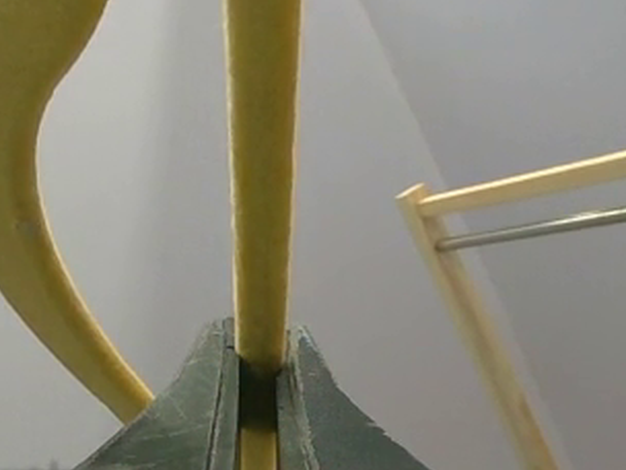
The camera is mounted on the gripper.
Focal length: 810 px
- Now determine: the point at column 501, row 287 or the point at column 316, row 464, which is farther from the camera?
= point at column 501, row 287
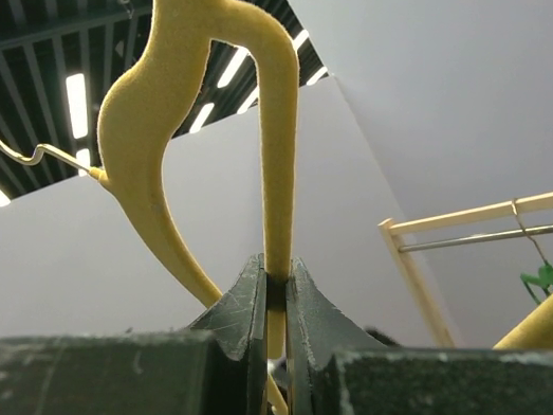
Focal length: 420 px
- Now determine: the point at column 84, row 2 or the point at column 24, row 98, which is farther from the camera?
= point at column 24, row 98
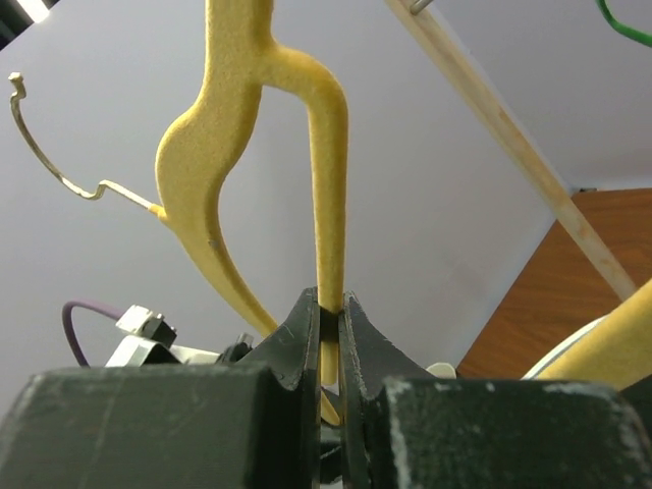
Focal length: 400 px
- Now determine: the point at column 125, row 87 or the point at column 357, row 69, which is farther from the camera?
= point at column 357, row 69
